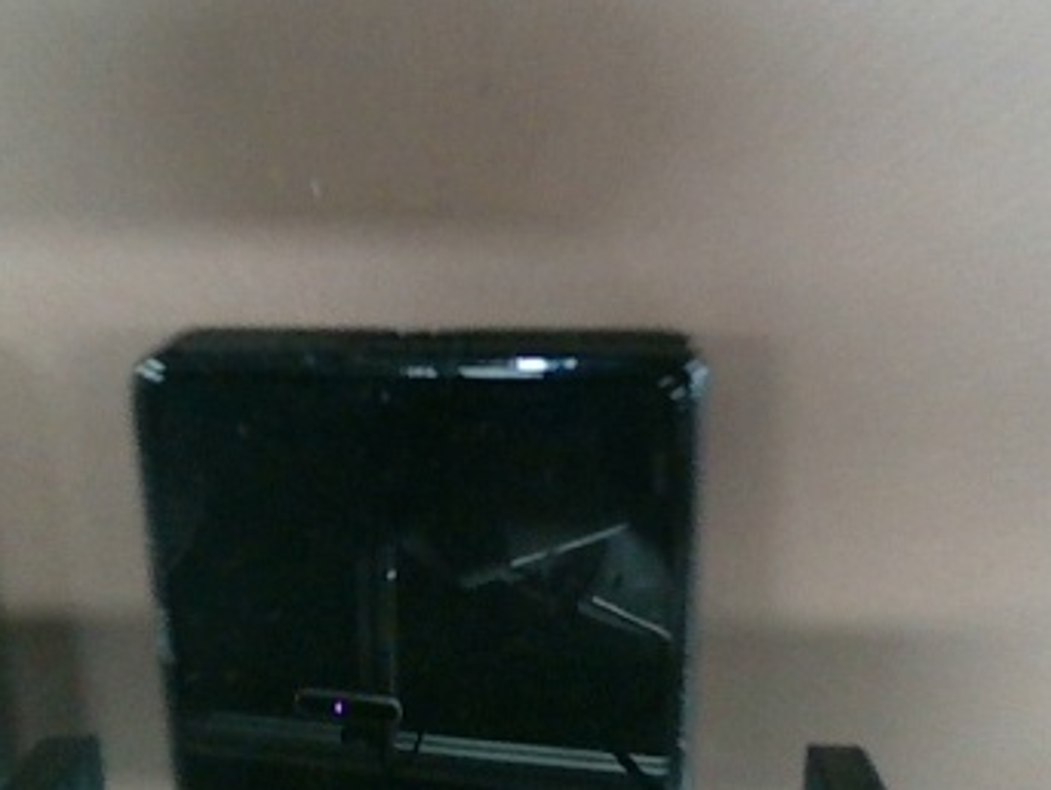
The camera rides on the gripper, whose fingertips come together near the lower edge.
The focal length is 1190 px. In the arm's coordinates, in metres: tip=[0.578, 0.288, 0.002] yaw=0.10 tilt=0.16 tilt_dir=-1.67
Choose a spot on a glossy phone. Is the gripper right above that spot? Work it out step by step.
Glossy phone: pixel (428, 662)
Where the gripper would land: (467, 772)
Gap right in the picture ≈ -0.003 m
Gap up in the picture ≈ 0.021 m
Picture right, in the arm's axes = (cos(yaw), sin(yaw)) = (cos(0.10), sin(0.10)) = (0.995, 0.100)
Picture up, in the arm's axes = (-sin(yaw), cos(yaw)) = (-0.100, 0.995)
Move = gap right × picture right + gap up × picture up = -0.003 × (0.995, 0.100) + 0.021 × (-0.100, 0.995) = (-0.005, 0.021) m
New position = tip + move = (0.578, 0.288) + (-0.005, 0.021) = (0.573, 0.309) m
Distance to move = √((-0.005)² + 0.021²) = 0.022 m
Lined up (within 0.02 m)? 0.022 ≥ 0.02, so no
